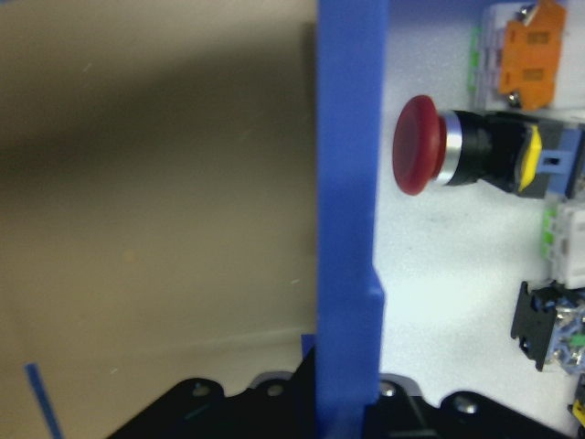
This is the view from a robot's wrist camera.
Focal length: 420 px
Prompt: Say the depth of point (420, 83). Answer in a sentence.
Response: In this image, the depth of point (420, 83) is roughly 246 millimeters.

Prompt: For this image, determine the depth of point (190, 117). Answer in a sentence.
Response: Measured from the camera, point (190, 117) is 260 millimeters away.

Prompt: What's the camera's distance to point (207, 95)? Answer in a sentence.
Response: The camera sees point (207, 95) at a depth of 256 millimeters.

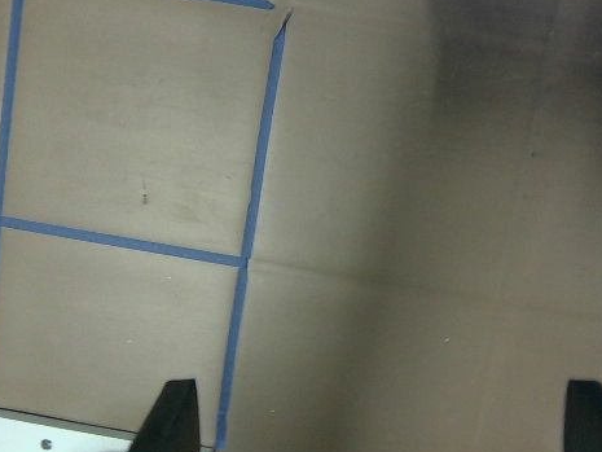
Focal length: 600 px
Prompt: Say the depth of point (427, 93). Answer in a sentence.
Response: In this image, the depth of point (427, 93) is roughly 534 millimeters.

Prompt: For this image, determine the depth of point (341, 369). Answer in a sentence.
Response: Measured from the camera, point (341, 369) is 582 millimeters away.

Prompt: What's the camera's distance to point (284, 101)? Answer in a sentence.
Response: The camera sees point (284, 101) at a depth of 545 millimeters.

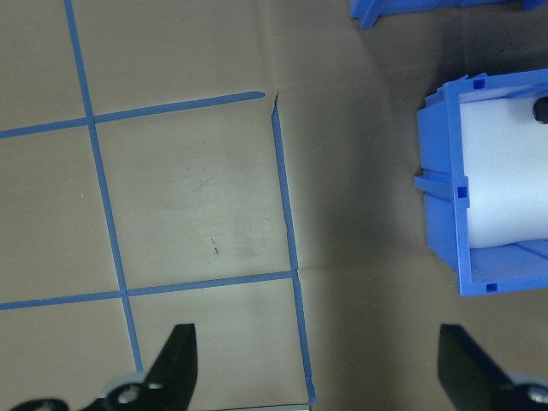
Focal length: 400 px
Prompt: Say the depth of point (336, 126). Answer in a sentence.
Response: In this image, the depth of point (336, 126) is roughly 501 millimeters.

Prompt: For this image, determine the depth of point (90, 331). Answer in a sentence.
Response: Measured from the camera, point (90, 331) is 568 millimeters away.

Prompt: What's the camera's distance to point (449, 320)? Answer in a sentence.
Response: The camera sees point (449, 320) at a depth of 529 millimeters.

